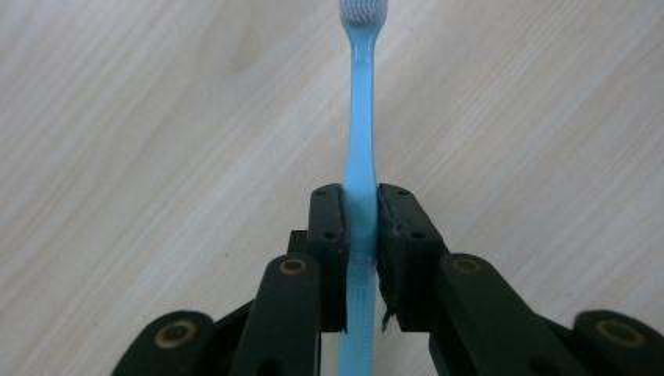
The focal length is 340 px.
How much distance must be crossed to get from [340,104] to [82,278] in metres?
0.155

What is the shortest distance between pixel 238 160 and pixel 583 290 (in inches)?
6.58

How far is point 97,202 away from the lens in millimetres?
170

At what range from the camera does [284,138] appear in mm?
162

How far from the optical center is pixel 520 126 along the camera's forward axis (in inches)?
6.03

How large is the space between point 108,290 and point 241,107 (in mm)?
113

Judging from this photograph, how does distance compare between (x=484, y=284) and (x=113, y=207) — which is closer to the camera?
(x=484, y=284)

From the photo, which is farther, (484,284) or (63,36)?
(63,36)

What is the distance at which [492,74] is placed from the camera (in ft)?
0.509

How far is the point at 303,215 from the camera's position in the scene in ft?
0.527

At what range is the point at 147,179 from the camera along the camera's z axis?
168mm

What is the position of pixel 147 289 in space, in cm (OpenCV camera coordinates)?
(-9.1, 4.9, 16.6)

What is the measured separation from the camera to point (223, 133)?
165 mm

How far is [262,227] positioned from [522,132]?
0.418 ft

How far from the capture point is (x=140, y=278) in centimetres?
16.7

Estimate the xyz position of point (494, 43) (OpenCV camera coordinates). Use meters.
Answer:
(0.074, -0.067, 0.155)
